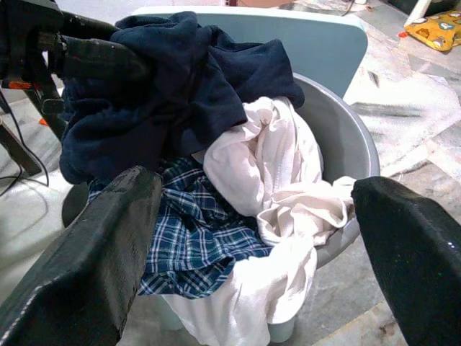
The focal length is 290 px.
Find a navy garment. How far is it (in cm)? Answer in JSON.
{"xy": [122, 125], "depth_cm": 26.1}
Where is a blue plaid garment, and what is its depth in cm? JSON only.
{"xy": [200, 238], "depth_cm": 28.3}
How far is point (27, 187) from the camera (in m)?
1.00
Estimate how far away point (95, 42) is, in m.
0.20
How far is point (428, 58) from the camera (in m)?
1.45
